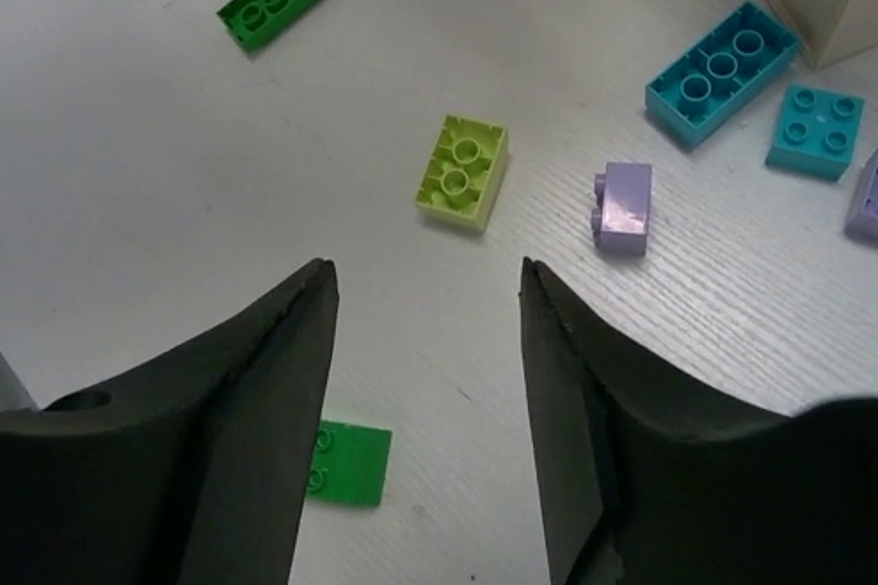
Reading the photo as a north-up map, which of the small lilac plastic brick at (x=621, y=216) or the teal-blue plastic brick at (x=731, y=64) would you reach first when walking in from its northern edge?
the teal-blue plastic brick
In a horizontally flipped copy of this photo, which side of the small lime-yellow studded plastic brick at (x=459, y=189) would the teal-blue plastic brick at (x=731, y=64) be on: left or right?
left
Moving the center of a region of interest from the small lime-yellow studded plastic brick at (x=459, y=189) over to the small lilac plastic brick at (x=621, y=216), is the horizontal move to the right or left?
right
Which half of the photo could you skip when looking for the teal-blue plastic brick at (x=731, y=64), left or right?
left
